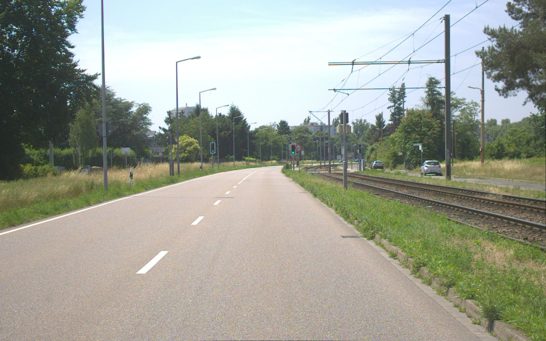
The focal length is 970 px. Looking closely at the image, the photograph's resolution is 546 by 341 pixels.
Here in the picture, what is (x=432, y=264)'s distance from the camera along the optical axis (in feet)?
40.2

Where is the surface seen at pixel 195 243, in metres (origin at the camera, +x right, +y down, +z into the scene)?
(-1.26, 1.26, 16.28)

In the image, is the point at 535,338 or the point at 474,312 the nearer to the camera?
the point at 535,338

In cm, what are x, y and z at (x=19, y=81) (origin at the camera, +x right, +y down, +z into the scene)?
(-1648, -557, 6374)

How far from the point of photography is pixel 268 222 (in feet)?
70.4

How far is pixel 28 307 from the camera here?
9429 mm

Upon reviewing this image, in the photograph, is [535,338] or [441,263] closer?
[535,338]

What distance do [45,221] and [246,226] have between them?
4849 mm

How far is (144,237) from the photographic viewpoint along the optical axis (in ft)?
57.5

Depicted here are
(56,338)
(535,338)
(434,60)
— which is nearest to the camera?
(535,338)

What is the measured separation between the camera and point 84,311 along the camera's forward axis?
9.17m

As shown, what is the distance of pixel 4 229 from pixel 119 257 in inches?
232

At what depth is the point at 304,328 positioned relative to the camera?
8.49 m

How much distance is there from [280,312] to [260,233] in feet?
29.7

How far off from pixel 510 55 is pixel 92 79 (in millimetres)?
30162

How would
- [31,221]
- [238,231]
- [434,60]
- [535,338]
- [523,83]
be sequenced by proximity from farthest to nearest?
[434,60], [523,83], [31,221], [238,231], [535,338]

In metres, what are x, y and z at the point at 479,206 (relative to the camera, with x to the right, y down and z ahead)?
(6.83, 1.29, 31.87)

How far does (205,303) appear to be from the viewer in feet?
32.6

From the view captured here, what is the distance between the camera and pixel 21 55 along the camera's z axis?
64016mm

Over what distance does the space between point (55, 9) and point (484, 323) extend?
60.4m

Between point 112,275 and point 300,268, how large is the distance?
8.16ft

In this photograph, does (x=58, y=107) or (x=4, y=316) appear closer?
(x=4, y=316)

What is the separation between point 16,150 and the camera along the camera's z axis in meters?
67.0
